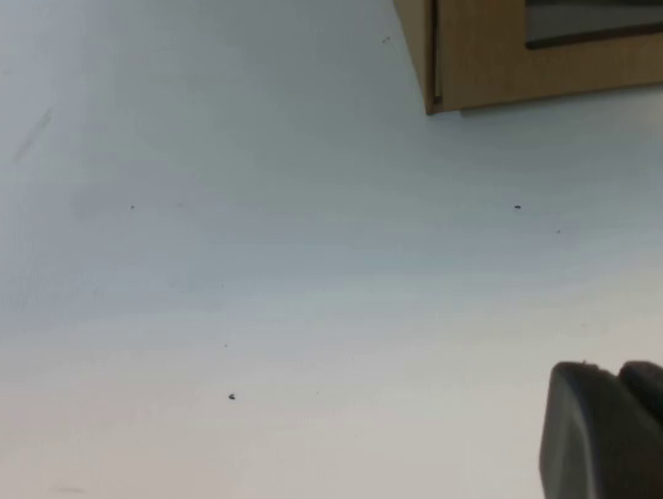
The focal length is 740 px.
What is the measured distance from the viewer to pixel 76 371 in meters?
0.313

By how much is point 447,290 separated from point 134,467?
14.8cm

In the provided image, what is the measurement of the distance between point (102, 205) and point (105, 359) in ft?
0.386

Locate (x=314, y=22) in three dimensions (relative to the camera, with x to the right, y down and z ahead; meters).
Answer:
(-0.013, -0.170, 0.563)

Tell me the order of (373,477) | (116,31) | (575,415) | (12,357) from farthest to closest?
(116,31) > (12,357) > (373,477) > (575,415)

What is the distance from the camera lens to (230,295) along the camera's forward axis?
340mm

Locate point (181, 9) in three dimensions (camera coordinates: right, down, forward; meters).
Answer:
(-0.122, -0.195, 0.610)

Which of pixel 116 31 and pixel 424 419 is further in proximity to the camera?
pixel 116 31

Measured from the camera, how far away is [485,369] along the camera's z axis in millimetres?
292

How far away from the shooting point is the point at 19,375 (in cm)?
31.5

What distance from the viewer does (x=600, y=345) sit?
295 mm

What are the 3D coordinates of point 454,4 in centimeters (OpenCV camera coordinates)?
(6.4, -12.7, 39.2)

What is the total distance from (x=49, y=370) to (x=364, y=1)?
388 mm

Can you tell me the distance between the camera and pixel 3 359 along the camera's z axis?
1.061 feet

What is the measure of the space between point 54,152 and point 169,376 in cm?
21.4

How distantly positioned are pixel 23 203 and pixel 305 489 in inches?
9.88

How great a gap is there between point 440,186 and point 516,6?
0.331ft

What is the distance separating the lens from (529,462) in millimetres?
258

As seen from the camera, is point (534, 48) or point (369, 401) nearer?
point (369, 401)

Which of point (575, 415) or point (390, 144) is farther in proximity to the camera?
point (390, 144)

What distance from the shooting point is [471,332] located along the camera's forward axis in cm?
30.7

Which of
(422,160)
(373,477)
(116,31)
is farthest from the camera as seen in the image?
(116,31)

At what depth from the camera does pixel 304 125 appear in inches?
17.71
